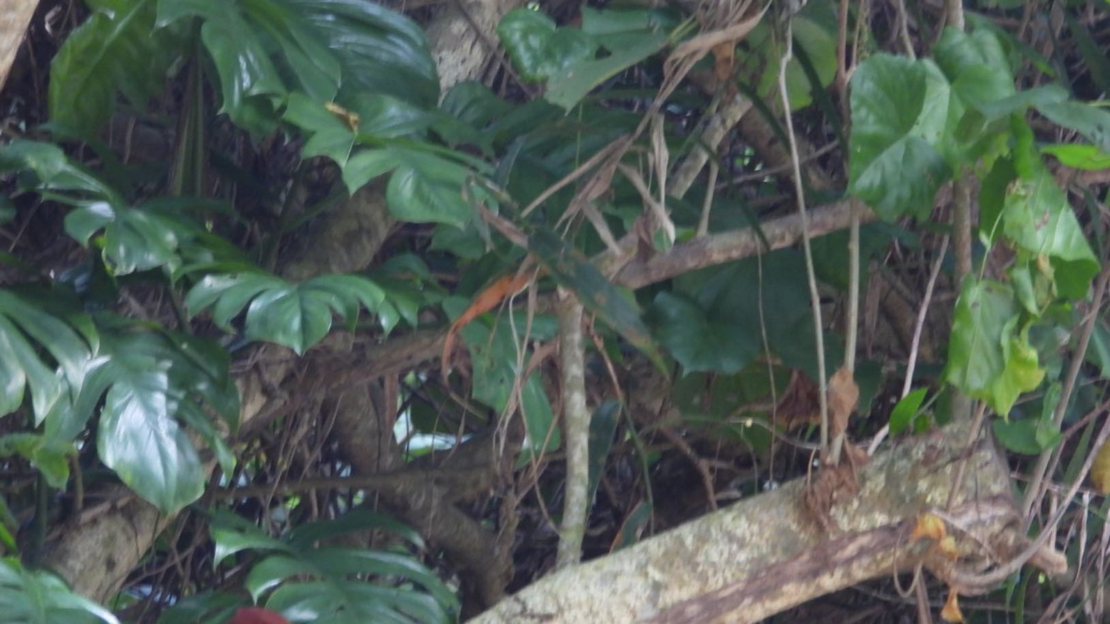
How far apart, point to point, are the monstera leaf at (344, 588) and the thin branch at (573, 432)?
~53 cm.
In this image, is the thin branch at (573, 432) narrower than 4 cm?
Yes.
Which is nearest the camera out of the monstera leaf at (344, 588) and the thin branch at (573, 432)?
The thin branch.
